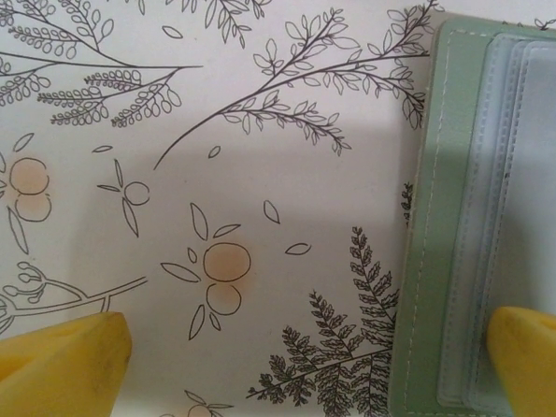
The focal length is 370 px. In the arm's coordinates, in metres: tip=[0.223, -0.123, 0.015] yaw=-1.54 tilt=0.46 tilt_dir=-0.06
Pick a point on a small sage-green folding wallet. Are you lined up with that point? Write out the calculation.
Small sage-green folding wallet: pixel (503, 234)
Where the gripper would land: (308, 319)
Error right in the image ~ 0.051 m
Error up in the image ~ 0.023 m
Image right, in the arm's axes = (cos(yaw), sin(yaw)) = (cos(-1.54), sin(-1.54)) = (0.031, -1.000)
Image up, in the arm's axes = (-sin(yaw), cos(yaw)) = (1.000, 0.031)
Move = error right * image right + error up * image up = 0.051 * (0.031, -1.000) + 0.023 * (1.000, 0.031) = (0.025, -0.050) m
New position = tip + move = (0.223, -0.123) + (0.025, -0.050) = (0.248, -0.173) m
Distance to move = sqrt(0.025**2 + (-0.050)**2) = 0.056 m
Lined up (within 0.02 m)? 0.056 >= 0.02, so no
